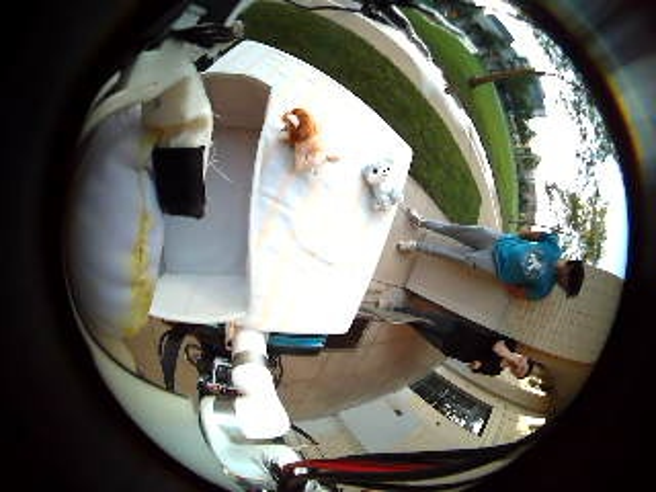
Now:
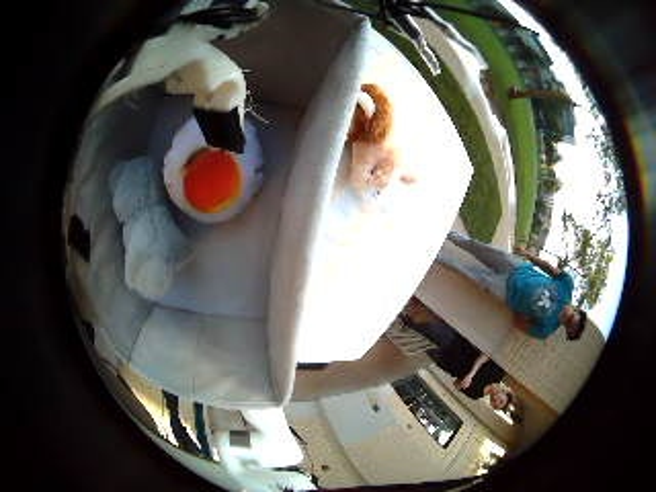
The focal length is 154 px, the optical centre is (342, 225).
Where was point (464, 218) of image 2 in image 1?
[442, 207]
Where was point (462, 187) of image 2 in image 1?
[402, 166]
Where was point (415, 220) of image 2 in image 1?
[358, 193]
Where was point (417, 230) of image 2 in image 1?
[362, 201]
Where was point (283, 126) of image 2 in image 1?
[253, 141]
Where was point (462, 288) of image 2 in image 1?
[451, 271]
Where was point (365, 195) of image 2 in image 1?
[311, 177]
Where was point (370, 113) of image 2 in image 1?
[296, 125]
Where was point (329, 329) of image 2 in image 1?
[304, 290]
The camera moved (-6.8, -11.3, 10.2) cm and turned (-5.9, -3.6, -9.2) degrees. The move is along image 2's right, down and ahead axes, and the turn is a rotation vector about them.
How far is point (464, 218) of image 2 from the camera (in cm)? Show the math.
Match in image 1: (442, 207)
Lens distortion: too large to triangulate
Depth by eye ≈ 173.0 cm
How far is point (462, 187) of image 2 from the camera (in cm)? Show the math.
Match in image 1: (402, 166)
Lens distortion: too large to triangulate
Depth by eye ≈ 37.0 cm
